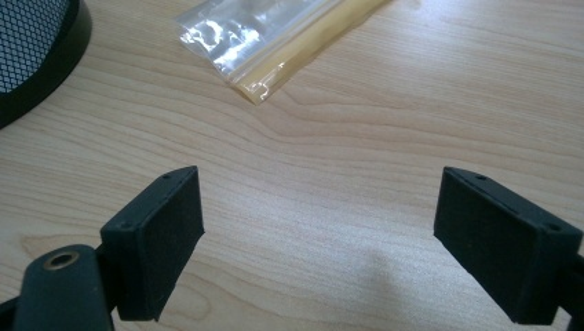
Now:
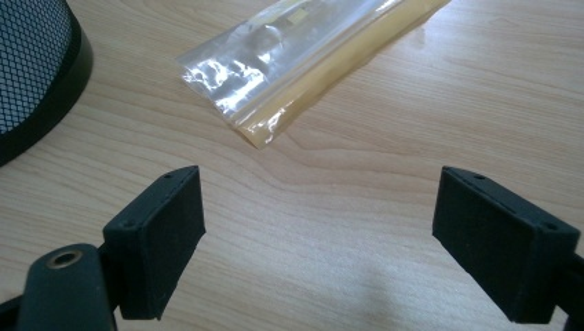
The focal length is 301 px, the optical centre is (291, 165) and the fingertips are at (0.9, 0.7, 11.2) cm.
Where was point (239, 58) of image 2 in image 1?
[236, 18]
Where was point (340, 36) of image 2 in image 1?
out of view
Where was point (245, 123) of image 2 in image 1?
[242, 80]
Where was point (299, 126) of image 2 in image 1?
[295, 83]
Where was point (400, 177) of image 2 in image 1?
[393, 128]
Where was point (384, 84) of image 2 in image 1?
[379, 43]
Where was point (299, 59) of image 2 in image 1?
[295, 20]
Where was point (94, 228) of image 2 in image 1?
[100, 179]
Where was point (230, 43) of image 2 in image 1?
[227, 3]
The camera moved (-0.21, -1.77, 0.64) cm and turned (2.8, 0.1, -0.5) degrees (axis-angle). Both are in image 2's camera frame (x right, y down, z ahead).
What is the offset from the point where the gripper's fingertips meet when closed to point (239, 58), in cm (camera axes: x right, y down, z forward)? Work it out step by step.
Same point in image 1: (236, 18)
Lens distortion: small
With the camera's turn undone = (236, 18) rotated by (-2.8, -0.1, 0.5) degrees = (238, 35)
Disparity in y = 35 − 58 = -23 px
Pixels from centre = 35 − 165 = -130 px
Depth = (focal length × move down − pixels from centre × move ahead) ÷ disparity = (301 × (-1.77) − (-130) × 0.64) ÷ (-23) = (-532.77 − (-83.2)) ÷ (-23) = -449.57 ÷ (-23) = 19.5 cm
Right of the camera = (x − centre x) × depth ÷ focal length = (239 − 291) × 19.5 ÷ 301 = -3.4 cm
Down from the camera = (y − centre y) × depth ÷ focal length = (58 − 165) × 19.5 ÷ 301 = -6.9 cm
Offset = (right, down, depth) − fingertips = (-3.4, -6.9, 19.5) − (0.9, 0.7, 11.2) = (-4.3, -7.6, 8.3) cm
Between the fingers? no
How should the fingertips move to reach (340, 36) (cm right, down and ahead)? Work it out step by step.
Same point in image 1: out of view, so can't triangulate
Estimated depth ≈ 20.9 cm
Right of the camera = (x − centre x) × depth ÷ focal length = (340 − 291) × 20.9 ÷ 301 = 3.4 cm
Down from the camera = (y − centre y) × depth ÷ focal length = (36 − 165) × 20.9 ÷ 301 = -9.0 cm
Offset = (right, down, depth) − fingertips = (3.4, -9.0, 20.9) − (0.9, 0.7, 11.2) = (2.5, -9.7, 9.7) cm
Between the fingers? no
